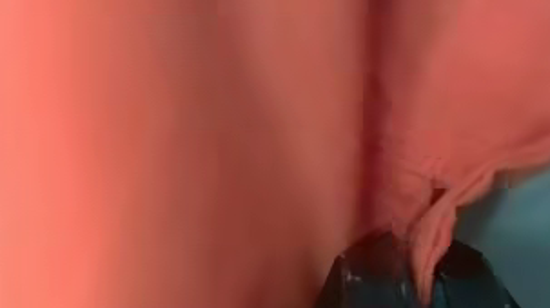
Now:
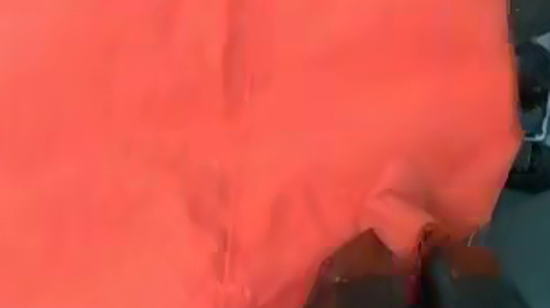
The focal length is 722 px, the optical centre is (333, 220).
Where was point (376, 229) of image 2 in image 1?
moved
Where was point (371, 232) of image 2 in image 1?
moved
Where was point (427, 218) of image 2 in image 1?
moved
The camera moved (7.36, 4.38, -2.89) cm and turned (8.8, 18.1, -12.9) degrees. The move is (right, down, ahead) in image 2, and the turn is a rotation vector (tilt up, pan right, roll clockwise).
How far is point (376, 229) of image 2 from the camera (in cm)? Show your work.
In image 1: it moved, so can't triangulate
Depth by eye ≈ 9.4 cm
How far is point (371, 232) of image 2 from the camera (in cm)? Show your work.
In image 1: it moved, so can't triangulate
Depth by eye ≈ 9.5 cm
